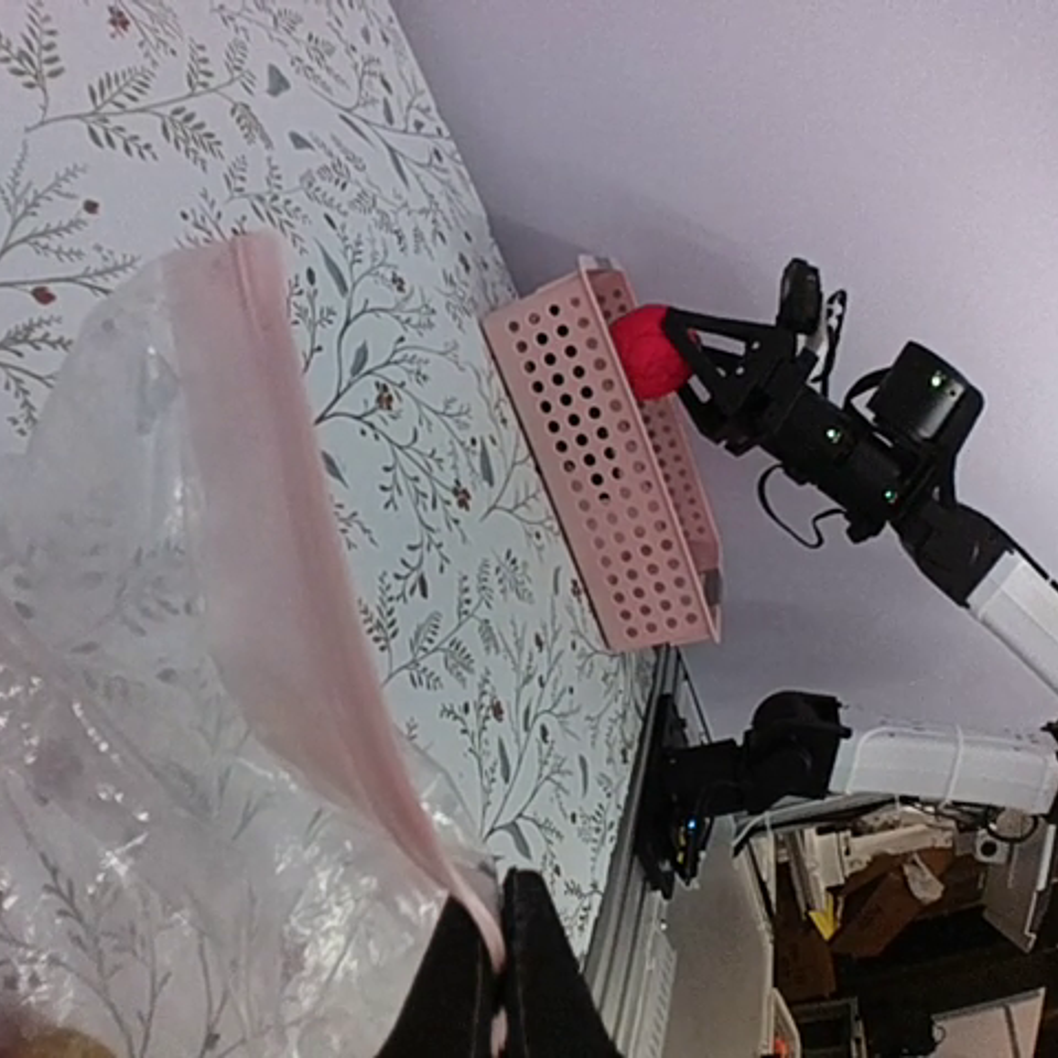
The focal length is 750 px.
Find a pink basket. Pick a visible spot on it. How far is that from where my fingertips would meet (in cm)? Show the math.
Where the fingertips would meet: at (498, 898), depth ≈ 9.4 cm
Pink basket: at (613, 452), depth ≈ 50.8 cm
Forward = object depth - fingertip depth = 50.8 - 9.4 = 41.4 cm
Right of the fingertips ≈ 8.0 cm
Down from the fingertips ≈ -9.7 cm
Straight-line distance = sqrt(forward^2 + right^2 + down^2) = sqrt(41.4^2 + 8.0^2 + (-9.7)^2) = 43.3 cm
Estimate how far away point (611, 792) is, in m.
0.485
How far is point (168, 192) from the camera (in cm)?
24.6
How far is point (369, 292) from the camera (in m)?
0.373
